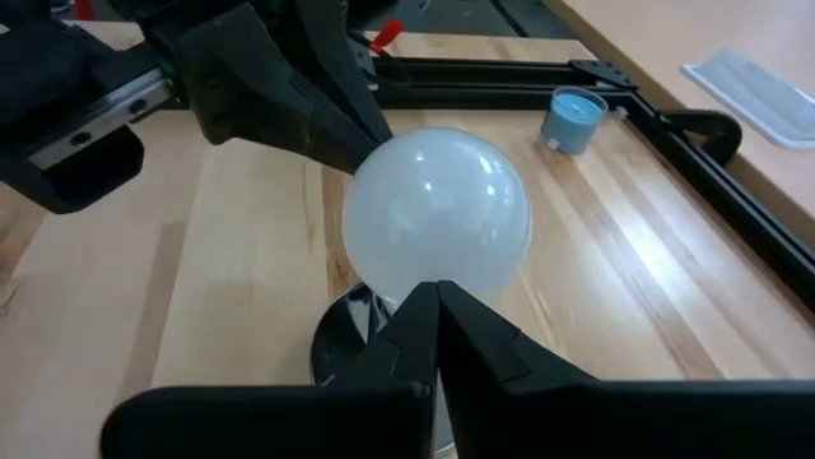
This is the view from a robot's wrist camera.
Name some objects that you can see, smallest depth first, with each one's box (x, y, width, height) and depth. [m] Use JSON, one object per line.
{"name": "blue plastic cup", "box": [541, 87, 68, 67], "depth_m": 0.375}
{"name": "black clamp", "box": [660, 110, 82, 56], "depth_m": 0.400}
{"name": "black metal rail", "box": [376, 59, 439, 252], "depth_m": 0.419}
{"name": "clear plastic tray", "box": [681, 48, 134, 101], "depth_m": 0.450}

